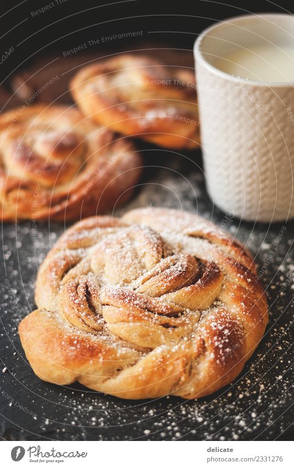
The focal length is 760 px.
I'm about to grab the cinnamon swirl pastry located at (145, 307). How wide is it? Answer in a sentence.
The real-world width of the cinnamon swirl pastry located at (145, 307) is close to 12.2 centimeters.
Which is further into the scene, the blurred pastry in background located at (140, 99) or the cinnamon swirl pastry located at (145, 307)? Answer in a sentence.
Given the blurred pastry in background located at (140, 99) and the cinnamon swirl pastry located at (145, 307), the farther one from the lens is the blurred pastry in background.
